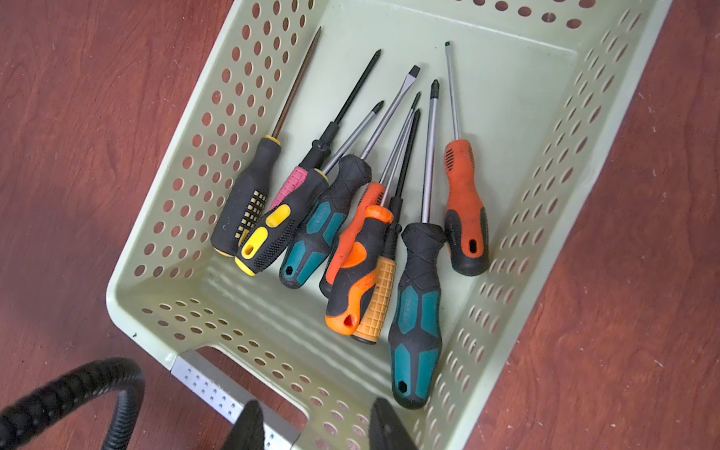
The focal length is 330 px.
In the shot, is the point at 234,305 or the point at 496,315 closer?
the point at 496,315

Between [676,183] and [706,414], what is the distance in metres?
0.124

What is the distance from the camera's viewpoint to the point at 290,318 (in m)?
0.247

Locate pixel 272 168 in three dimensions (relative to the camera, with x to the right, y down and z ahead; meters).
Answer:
(-0.073, -0.043, 0.260)

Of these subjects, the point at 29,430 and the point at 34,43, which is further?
the point at 34,43

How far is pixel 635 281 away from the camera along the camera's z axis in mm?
219

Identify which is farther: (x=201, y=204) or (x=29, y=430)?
(x=201, y=204)

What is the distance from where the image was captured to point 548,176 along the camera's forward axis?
19.2cm

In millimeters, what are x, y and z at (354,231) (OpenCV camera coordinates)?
(-5, 4, 227)

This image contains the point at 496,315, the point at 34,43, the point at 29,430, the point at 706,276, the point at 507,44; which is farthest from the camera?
the point at 34,43

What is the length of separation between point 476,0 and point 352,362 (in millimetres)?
252

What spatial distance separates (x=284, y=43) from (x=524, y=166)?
0.630ft

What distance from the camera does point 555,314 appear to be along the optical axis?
22.3 centimetres

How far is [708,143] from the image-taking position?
0.223 m

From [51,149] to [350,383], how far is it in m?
0.385

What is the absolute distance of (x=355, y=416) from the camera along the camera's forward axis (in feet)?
0.670

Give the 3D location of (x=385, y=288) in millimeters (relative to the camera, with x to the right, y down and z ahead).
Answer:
(15, 41, 224)

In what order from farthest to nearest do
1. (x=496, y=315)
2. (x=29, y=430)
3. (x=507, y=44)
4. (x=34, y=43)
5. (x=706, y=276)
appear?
(x=34, y=43) > (x=507, y=44) > (x=706, y=276) > (x=496, y=315) > (x=29, y=430)

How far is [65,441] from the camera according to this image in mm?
267

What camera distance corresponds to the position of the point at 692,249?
0.217m

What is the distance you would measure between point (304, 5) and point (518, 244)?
0.725 feet

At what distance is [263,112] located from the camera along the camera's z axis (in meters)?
0.255

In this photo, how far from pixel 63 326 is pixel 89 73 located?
24.8 cm
